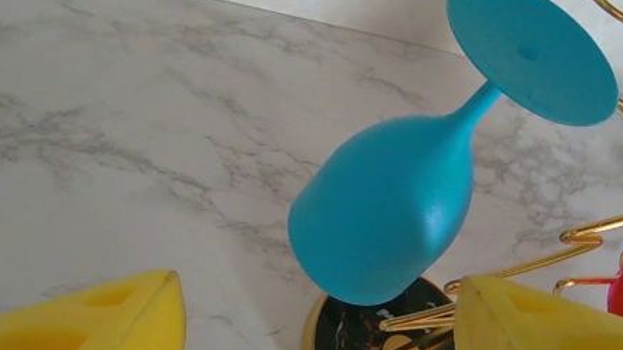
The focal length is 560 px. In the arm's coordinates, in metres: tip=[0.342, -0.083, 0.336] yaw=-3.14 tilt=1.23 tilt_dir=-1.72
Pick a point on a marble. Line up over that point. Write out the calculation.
Marble: at (77, 130)
Spot straight below the gripper: below the image
Offset right in the image ~ -0.083 m
Offset up in the image ~ 0.248 m
Image right, in the arm's axes = (cos(yaw), sin(yaw)) = (cos(-3.14), sin(-3.14)) = (-1.000, -0.002)
Image up, in the arm's axes = (-sin(yaw), cos(yaw)) = (0.002, -1.000)
Move = offset right * image right + offset up * image up = -0.083 * (-1.000, -0.002) + 0.248 * (0.002, -1.000) = (0.083, -0.248) m
New position = tip + move = (0.342, -0.083) + (0.083, -0.248) = (0.425, -0.331) m
Length of the move = sqrt(0.083**2 + (-0.248)**2) = 0.262 m
Lined up already (within 0.02 m)? 0.262 >= 0.02, so no
